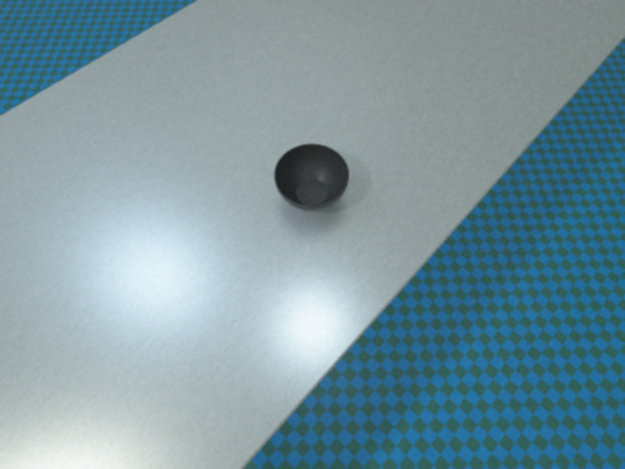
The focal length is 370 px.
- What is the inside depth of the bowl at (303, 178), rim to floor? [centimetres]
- 4 cm
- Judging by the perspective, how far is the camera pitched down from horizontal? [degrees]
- 65°
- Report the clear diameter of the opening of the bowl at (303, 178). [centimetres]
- 9 cm
